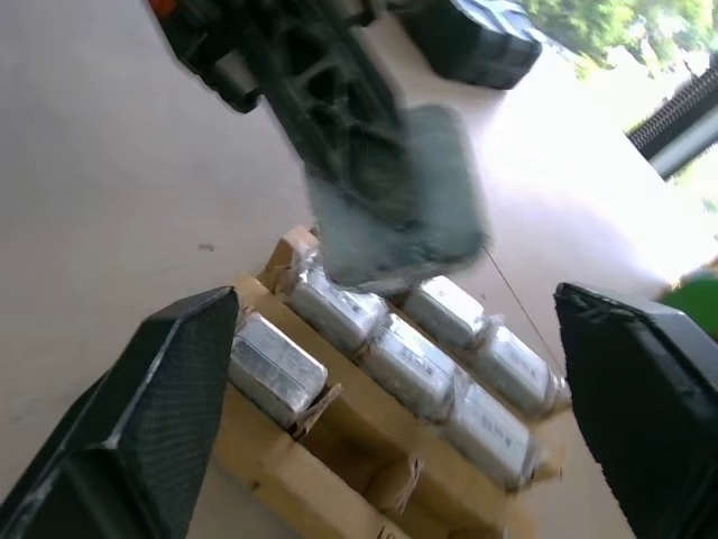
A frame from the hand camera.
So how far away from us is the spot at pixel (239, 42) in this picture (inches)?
I'd estimate 4.7 in.
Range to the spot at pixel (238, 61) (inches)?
Somewhere near 5.0 in.
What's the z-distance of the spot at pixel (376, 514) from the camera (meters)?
0.170 m, roughly.
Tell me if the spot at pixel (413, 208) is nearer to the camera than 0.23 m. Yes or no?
yes
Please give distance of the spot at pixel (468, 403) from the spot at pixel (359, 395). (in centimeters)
Straight line: 5.0 cm.
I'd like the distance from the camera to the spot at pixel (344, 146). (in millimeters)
Around 122 mm.
